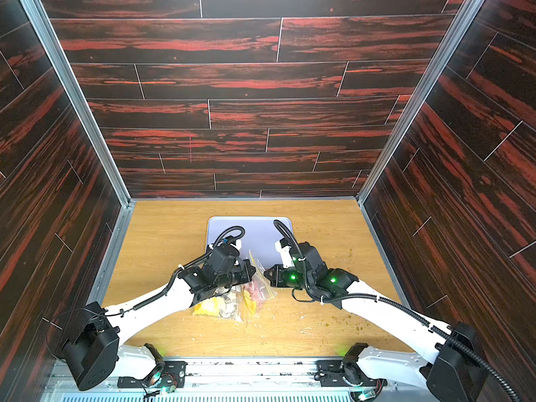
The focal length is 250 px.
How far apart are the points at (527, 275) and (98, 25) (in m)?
1.269
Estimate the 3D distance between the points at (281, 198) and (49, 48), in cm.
101.3
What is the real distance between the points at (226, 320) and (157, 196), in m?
0.712
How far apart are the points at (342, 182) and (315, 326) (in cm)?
68.9
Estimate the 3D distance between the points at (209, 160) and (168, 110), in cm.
25.2
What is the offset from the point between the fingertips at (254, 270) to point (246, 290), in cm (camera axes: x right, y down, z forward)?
-2.3, 7.6, 4.1
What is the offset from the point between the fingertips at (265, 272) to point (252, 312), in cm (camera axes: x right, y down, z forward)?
-3.7, 15.0, 5.7
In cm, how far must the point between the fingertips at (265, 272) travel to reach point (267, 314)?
17.5
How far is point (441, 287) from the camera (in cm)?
78.2
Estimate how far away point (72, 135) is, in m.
0.851
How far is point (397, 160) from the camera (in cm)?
100.9
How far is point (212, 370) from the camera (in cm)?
77.6
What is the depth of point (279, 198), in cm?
123.9
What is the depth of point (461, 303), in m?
0.713
